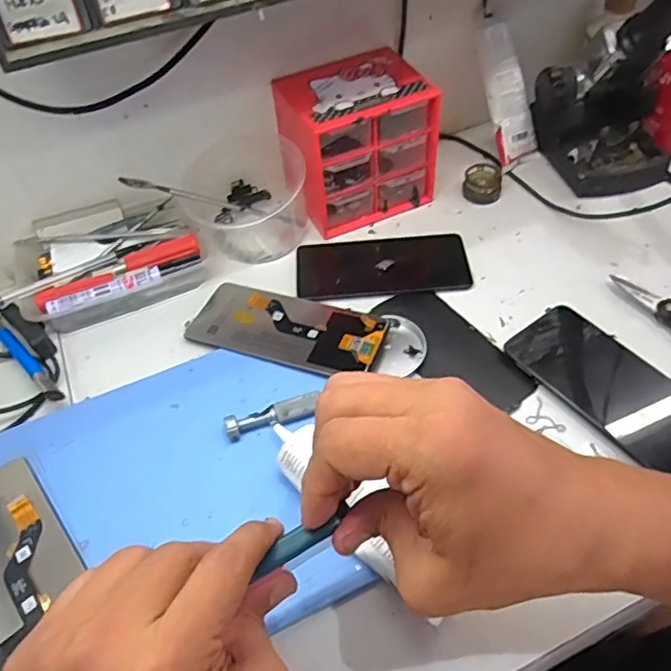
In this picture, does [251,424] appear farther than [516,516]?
Yes

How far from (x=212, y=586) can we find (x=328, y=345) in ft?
0.897

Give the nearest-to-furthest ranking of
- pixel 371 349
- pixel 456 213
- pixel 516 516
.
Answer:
pixel 516 516 → pixel 371 349 → pixel 456 213

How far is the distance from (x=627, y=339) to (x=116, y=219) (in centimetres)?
46.7

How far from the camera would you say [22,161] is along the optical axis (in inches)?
20.69

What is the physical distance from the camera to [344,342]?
0.477m

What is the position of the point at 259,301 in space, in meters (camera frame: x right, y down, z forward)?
(-0.068, -0.030, 0.520)

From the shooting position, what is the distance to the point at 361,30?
573 mm

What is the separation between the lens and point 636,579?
0.738ft

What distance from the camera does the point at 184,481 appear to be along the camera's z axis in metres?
0.415

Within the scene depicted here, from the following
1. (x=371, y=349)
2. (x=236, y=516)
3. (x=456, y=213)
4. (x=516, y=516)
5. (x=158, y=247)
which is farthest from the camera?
(x=456, y=213)

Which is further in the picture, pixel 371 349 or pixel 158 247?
pixel 158 247

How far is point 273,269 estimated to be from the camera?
54.8 cm

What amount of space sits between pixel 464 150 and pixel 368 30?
0.569 feet

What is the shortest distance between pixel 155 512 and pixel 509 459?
0.272m

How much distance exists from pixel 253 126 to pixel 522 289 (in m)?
0.302

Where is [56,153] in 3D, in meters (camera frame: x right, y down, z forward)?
(-0.253, -0.165, 0.532)

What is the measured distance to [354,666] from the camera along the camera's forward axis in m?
0.343

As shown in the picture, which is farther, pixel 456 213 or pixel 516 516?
pixel 456 213

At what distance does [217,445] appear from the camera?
16.98 inches

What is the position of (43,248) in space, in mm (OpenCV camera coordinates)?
(-275, -82, 553)

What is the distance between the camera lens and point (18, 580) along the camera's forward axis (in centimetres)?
37.3

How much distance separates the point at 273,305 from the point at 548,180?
322 millimetres
